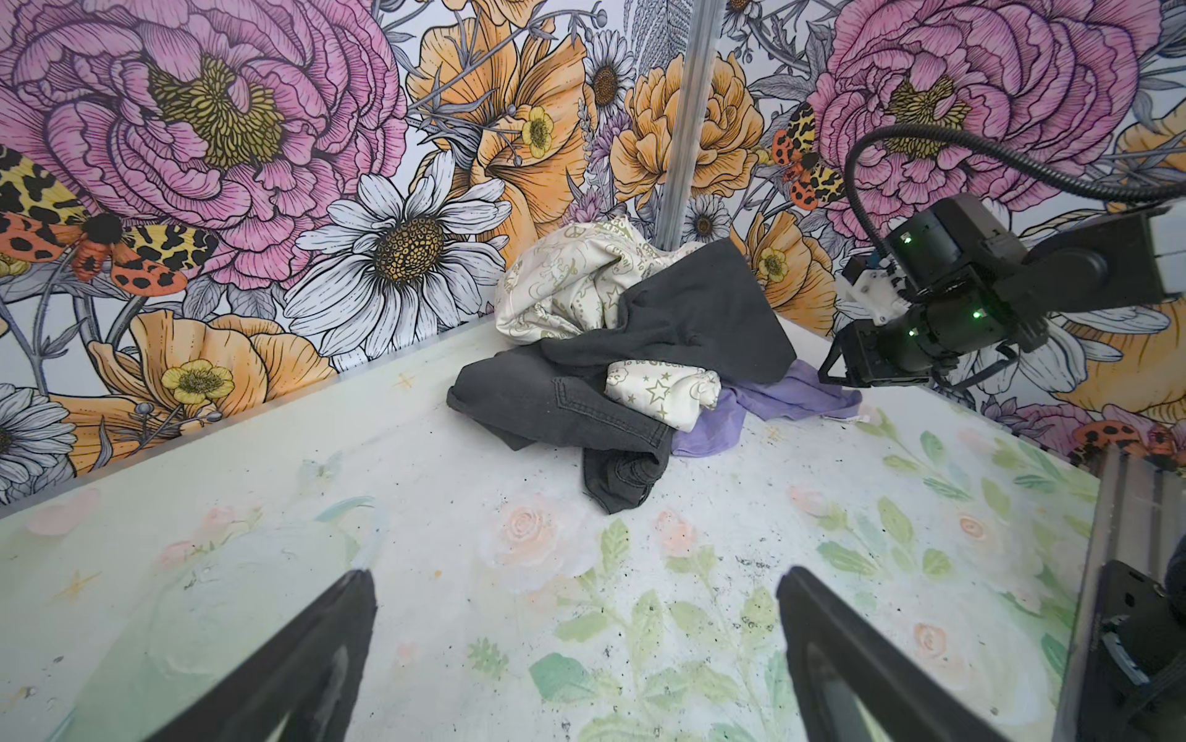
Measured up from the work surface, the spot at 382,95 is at 0.30 m.
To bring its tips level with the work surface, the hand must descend 0.29 m.
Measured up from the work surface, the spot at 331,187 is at 0.22 m.
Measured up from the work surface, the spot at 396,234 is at 0.15 m.
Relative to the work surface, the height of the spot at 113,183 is 0.25 m.
